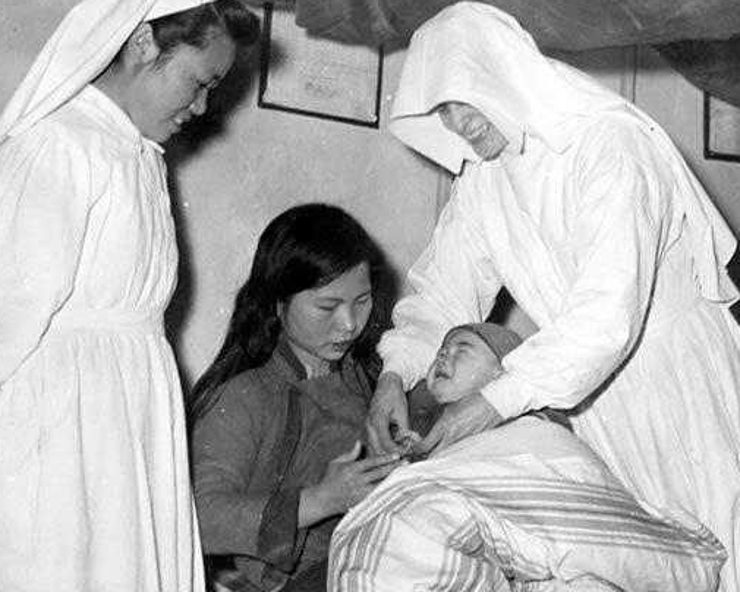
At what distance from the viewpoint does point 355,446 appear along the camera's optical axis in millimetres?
2321

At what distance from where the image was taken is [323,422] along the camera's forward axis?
8.43ft

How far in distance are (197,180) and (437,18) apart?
740 mm

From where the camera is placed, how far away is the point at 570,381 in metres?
2.03

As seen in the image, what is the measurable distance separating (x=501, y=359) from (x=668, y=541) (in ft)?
1.37

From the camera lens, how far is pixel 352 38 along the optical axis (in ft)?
9.50

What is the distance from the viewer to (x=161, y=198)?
2.22 m

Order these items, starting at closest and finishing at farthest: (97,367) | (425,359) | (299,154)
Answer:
(97,367) < (425,359) < (299,154)

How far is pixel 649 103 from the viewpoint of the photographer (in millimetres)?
3570

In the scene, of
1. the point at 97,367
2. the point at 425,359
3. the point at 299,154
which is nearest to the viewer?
the point at 97,367

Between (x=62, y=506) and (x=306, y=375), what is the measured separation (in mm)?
707

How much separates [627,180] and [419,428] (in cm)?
57

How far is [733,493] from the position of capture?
7.45ft

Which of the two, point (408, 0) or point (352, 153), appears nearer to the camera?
point (408, 0)

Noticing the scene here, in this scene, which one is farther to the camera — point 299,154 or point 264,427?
point 299,154

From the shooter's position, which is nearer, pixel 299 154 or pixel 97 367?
pixel 97 367

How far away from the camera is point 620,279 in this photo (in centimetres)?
206

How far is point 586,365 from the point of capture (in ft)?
6.67

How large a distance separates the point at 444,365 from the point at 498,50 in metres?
0.57

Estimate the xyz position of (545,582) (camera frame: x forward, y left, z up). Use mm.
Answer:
(1947, -269, -438)

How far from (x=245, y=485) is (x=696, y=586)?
0.84m

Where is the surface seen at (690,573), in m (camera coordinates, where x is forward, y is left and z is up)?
(2.08, -0.52, -0.45)

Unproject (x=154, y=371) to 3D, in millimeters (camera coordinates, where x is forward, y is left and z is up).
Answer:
(2152, 361, -127)
